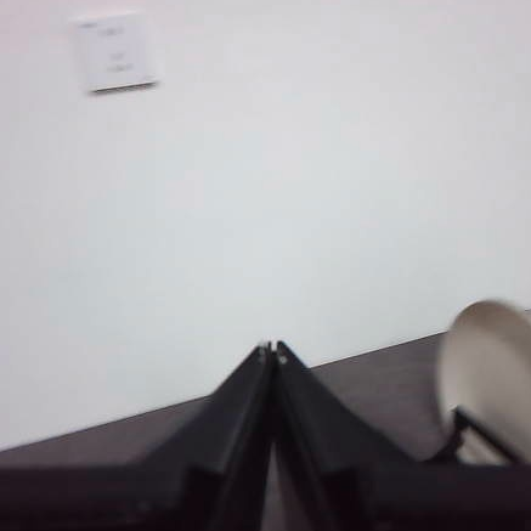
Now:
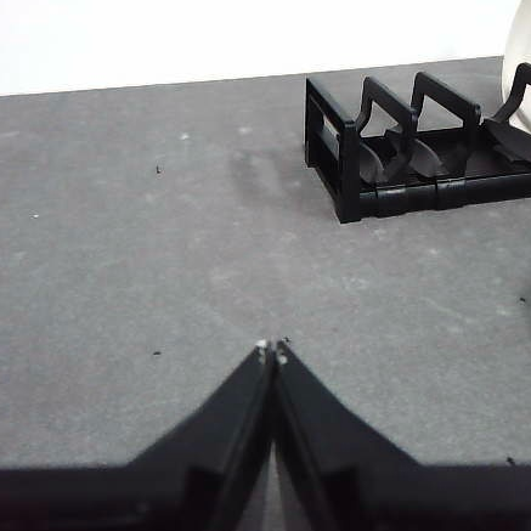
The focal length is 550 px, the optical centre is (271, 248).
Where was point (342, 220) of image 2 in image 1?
out of view
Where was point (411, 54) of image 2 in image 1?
[363, 346]
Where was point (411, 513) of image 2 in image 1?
on the gripper
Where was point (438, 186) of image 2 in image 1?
out of view
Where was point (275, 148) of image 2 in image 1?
hidden
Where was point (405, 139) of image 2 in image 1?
hidden
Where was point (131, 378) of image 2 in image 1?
out of view
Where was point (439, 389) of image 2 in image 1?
out of view
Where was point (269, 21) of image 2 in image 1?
[240, 346]
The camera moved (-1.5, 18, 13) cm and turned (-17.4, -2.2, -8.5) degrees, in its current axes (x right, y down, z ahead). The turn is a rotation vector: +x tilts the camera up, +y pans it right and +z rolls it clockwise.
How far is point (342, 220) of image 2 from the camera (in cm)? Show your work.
In image 1: out of view, so can't triangulate
Depth by eye ≈ 42.1 cm
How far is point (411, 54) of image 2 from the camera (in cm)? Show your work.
In image 1: (363, 346)
Lens distortion: small
Without the rotation = (363, 346) rotated by (17.4, 2.2, 8.5) degrees = (381, 192)
Disparity in y = 192 − 54 = 138 px
Pixels from centre = 192 − 248 = -56 px
Depth = (focal length × move down − pixels from centre × move ahead) ÷ disparity = (550 × 18 − (-56) × 13) ÷ 138 = (9900 − (-728)) ÷ 138 = 10628 ÷ 138 = 77.0 cm
